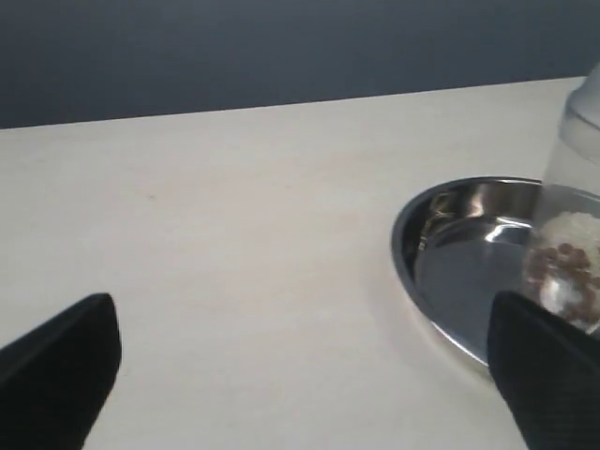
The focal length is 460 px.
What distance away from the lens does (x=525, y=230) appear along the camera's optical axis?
410 millimetres

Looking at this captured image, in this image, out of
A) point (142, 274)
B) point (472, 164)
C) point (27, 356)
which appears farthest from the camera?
point (472, 164)

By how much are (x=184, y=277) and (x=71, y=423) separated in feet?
0.90

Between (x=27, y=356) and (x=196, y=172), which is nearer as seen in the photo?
(x=27, y=356)

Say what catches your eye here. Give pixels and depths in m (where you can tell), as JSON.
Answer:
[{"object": "bottle", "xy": [572, 235]}, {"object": "dish", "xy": [441, 272], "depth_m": 0.374}]

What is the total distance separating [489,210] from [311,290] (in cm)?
18.3

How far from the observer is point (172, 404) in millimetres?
280

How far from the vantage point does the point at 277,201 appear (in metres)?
0.46

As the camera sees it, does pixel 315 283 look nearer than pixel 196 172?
Yes

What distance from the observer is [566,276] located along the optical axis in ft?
1.04

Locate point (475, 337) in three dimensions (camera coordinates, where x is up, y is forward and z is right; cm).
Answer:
(-9.2, 32.1, 12.3)

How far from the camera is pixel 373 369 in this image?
0.30m

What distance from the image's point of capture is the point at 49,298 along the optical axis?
0.35 m

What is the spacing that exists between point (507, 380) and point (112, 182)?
0.45 m

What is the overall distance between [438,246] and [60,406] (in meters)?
0.35

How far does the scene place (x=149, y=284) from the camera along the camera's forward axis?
361mm

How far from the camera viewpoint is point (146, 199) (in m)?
0.46

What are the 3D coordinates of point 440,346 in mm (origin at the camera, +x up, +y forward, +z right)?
(-97, 318, 97)
